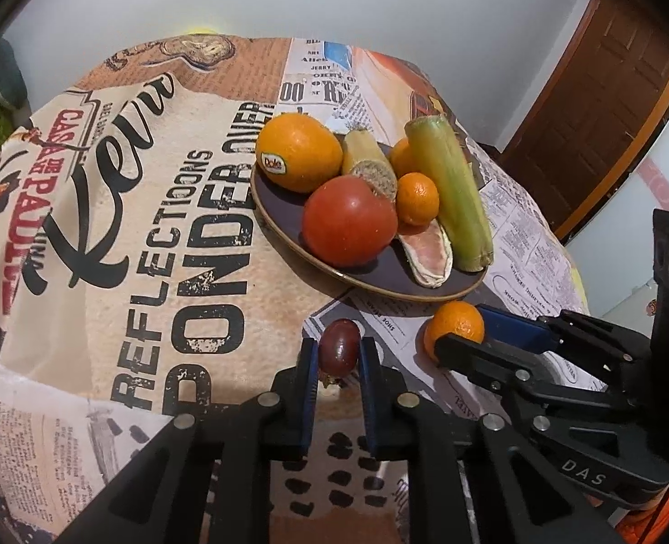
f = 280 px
1. What depth does the camera see point (x=254, y=405) at?
a. 0.156 m
b. 0.075 m
b. 0.075 m
2. Find the distance between the dark plate at (x=294, y=246) and the camera.
a. 1.510 m
b. 0.318 m
c. 0.693 m
d. 0.146 m
d. 0.146 m
3. What depth would a depth sensor at the camera report for the dark red grape at (x=339, y=353)?
a. 0.117 m
b. 0.203 m
a. 0.117 m
